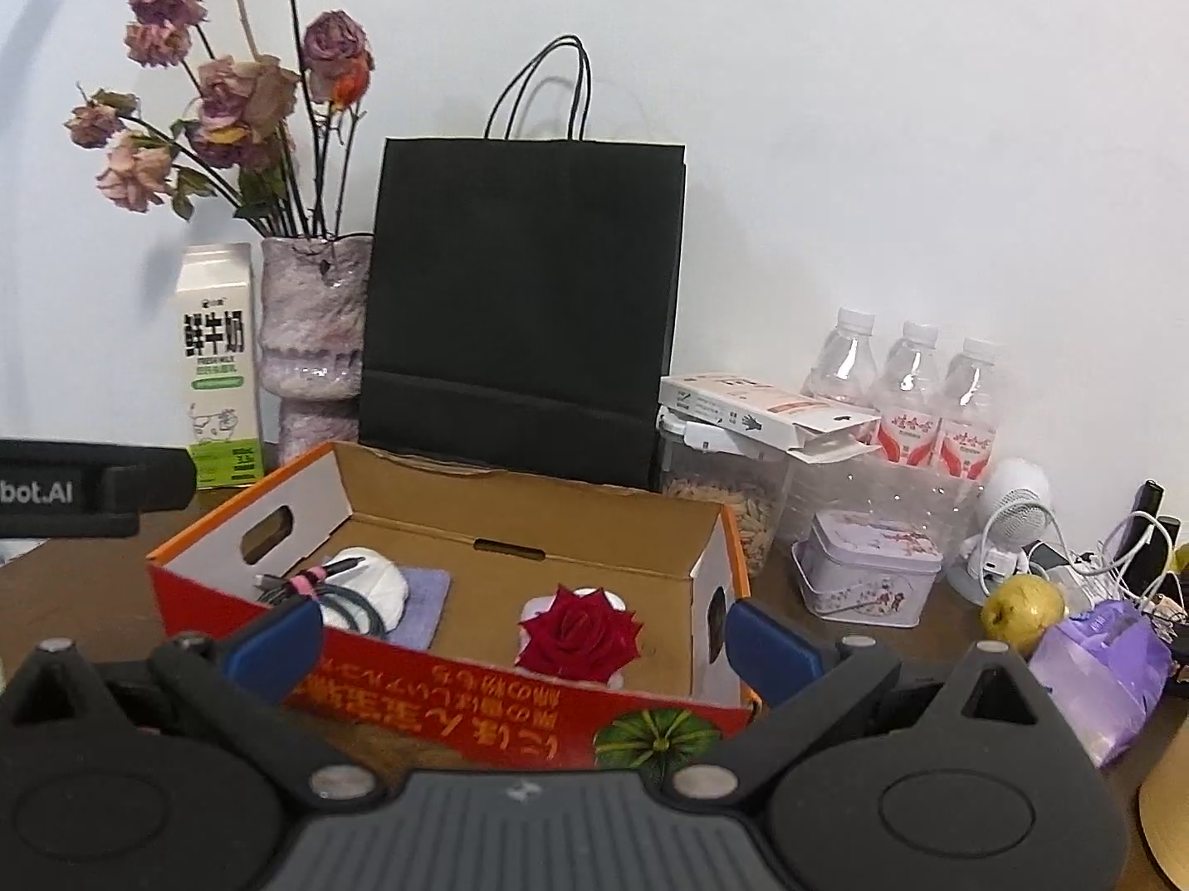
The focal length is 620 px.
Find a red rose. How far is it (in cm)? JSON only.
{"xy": [578, 624], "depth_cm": 29.8}
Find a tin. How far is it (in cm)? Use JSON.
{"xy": [873, 575], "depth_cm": 40.8}
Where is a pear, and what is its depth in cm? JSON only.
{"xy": [1024, 604], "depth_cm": 34.0}
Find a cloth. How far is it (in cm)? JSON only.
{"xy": [425, 604], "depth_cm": 41.0}
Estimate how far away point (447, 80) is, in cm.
52.4
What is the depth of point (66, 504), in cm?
9.7
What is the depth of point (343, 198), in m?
0.598
